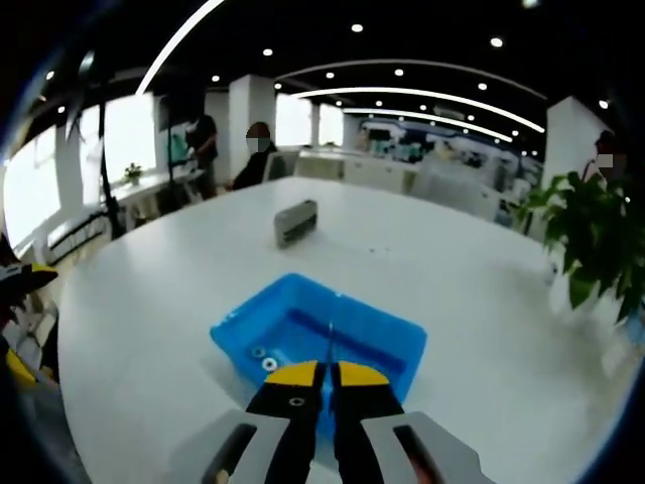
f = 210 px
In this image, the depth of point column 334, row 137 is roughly 203 in.
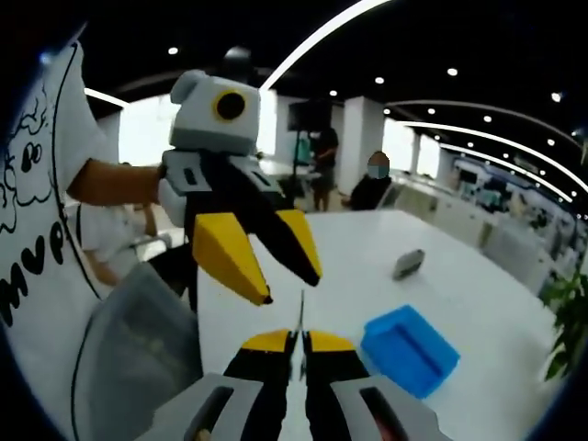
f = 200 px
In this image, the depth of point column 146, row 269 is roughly 10 in.
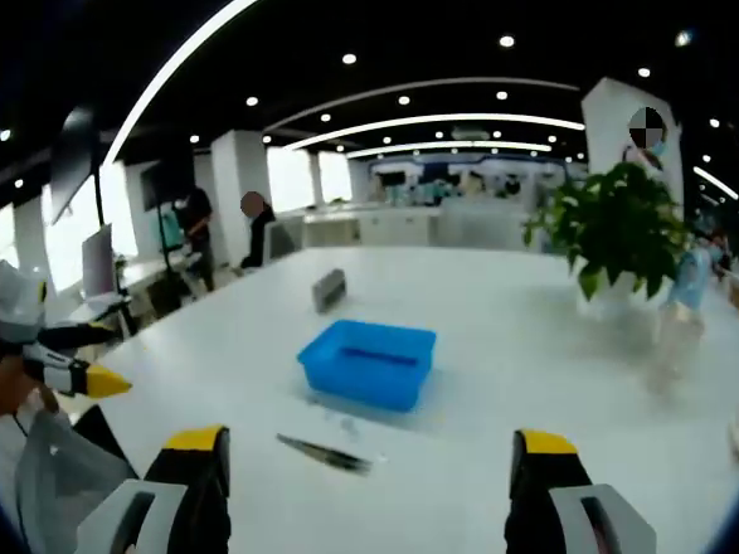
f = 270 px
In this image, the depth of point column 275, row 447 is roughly 10 in.
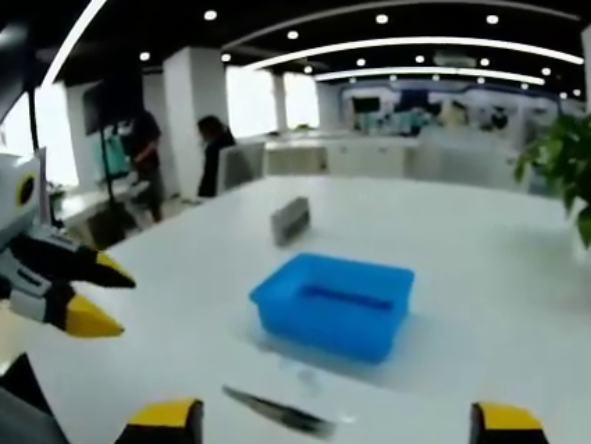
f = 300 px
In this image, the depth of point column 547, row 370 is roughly 8 in.
